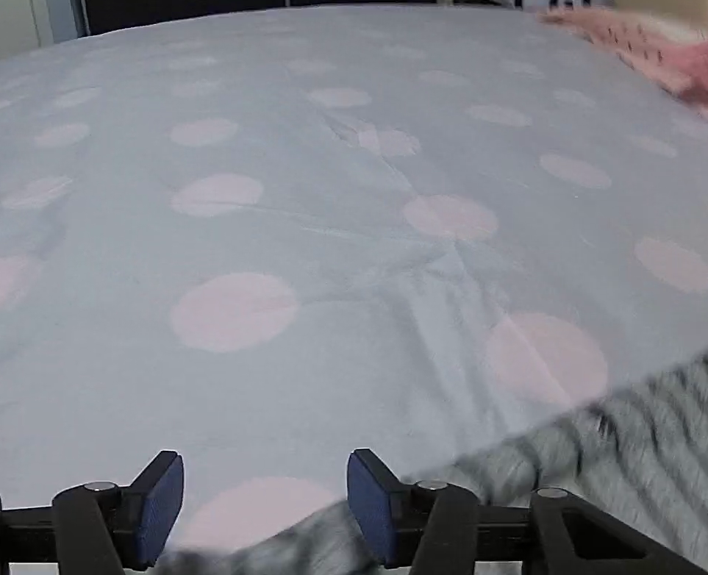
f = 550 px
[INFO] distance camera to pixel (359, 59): 74.0cm
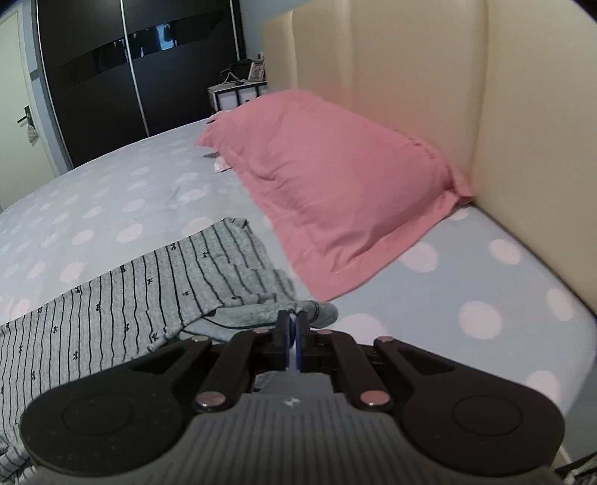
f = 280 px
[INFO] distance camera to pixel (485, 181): 48.5cm
